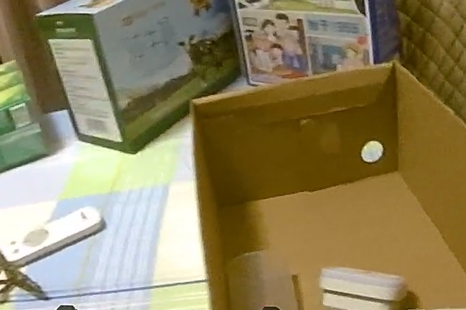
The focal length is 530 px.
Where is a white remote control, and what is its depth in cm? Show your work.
Location: (46, 240)
Edge pixels: (5, 257), (101, 216)
Size in pixels = √((101 - 5)² + (257 - 216)²) = 104 px
Actual size ≈ 11.7 cm
Depth = focal length · actual size / size in pixels = 530 · 11.7 / 104 = 59.6 cm
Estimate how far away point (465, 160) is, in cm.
36.5
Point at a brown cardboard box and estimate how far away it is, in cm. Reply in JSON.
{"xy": [440, 214], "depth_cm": 44.1}
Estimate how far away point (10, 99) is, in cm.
73.2
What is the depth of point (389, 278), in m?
0.36
